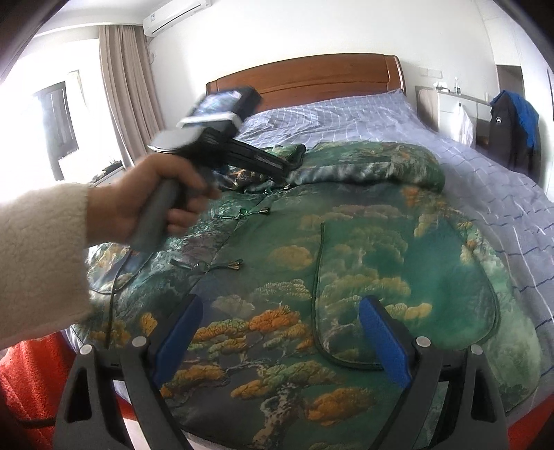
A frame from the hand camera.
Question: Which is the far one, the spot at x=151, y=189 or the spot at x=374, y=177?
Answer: I think the spot at x=374, y=177.

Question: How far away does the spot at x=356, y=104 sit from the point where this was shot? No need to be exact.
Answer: Approximately 52 inches.

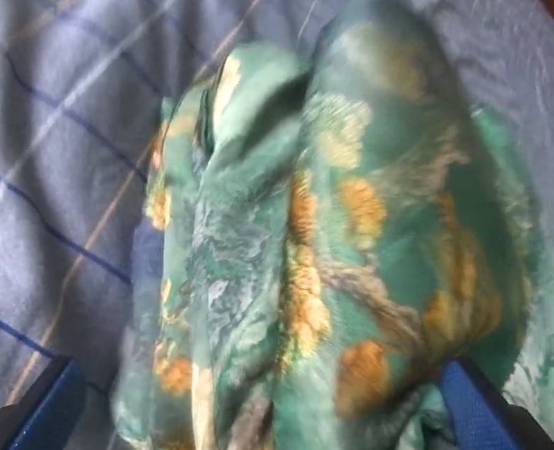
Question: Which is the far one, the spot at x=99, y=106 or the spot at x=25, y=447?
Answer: I think the spot at x=99, y=106.

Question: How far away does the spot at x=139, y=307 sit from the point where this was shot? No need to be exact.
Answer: Approximately 7 inches.

